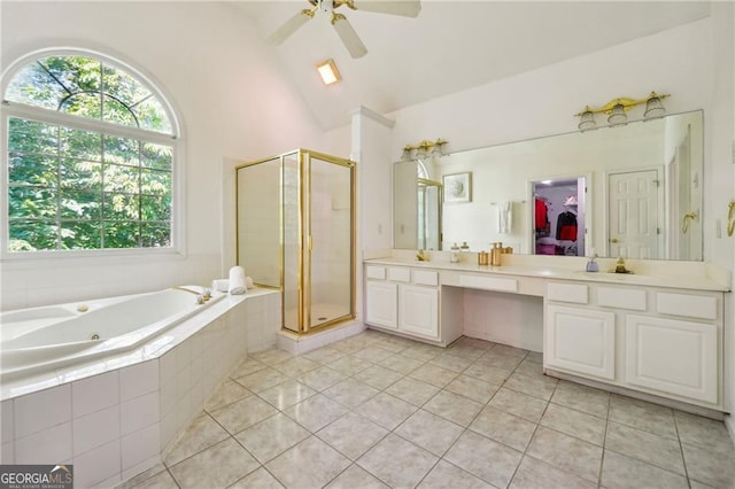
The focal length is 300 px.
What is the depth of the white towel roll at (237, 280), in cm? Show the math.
Endpoints: (237, 265), (237, 294)
Real size ≈ 28.3 cm
Size in the image = 294 − 265 = 29 px
Distance from the camera = focal length × real size ÷ size in the image = 300 × 28.3 ÷ 29 = 292.8 cm
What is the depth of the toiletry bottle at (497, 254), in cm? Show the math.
Endpoints: (496, 243), (495, 266)
Real size ≈ 23.5 cm
Size in the image = √((496 − 495)² + (266 − 243)²) = 23 px
Distance from the camera = focal length × real size ÷ size in the image = 300 × 23.5 ÷ 23 = 306.5 cm
